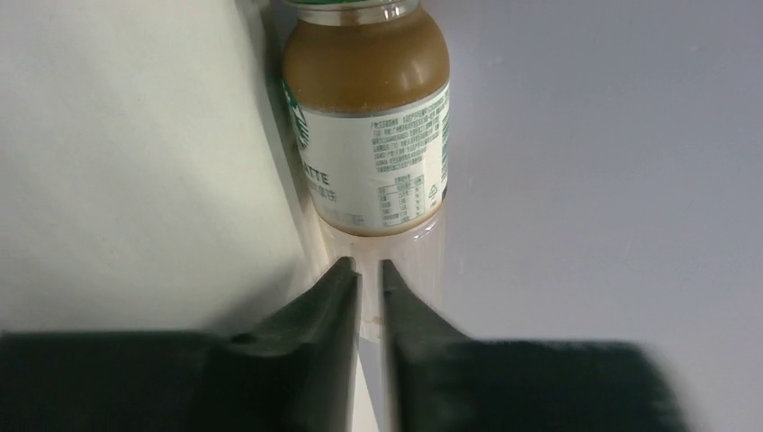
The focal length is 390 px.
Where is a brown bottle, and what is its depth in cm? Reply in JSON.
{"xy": [366, 63], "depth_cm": 9.6}
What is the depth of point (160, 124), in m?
0.065
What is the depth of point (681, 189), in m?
0.163
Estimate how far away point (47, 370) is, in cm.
3.2
